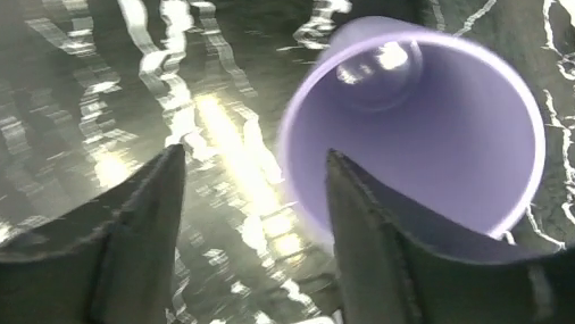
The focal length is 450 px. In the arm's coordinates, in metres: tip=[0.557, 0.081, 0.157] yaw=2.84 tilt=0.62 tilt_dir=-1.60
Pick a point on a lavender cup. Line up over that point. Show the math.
Lavender cup: pixel (424, 131)
Going straight down, the gripper lands at: (296, 73)
Gap right in the image ≈ 0.072 m
Gap up in the image ≈ -0.019 m
Image right, in the arm's axes = (cos(yaw), sin(yaw)) = (cos(2.84), sin(2.84)) = (-0.955, 0.297)
Image up, in the arm's axes = (-sin(yaw), cos(yaw)) = (-0.297, -0.955)
Move = gap right × image right + gap up × image up = 0.072 × (-0.955, 0.297) + (-0.019) × (-0.297, -0.955) = (-0.063, 0.040) m
Target = tip + move = (0.557, 0.081) + (-0.063, 0.040) = (0.494, 0.121) m
Length of the move = √((-0.063)² + 0.040²) = 0.075 m
Lined up before the move (within 0.02 m)? 0.075 ≥ 0.02, so no
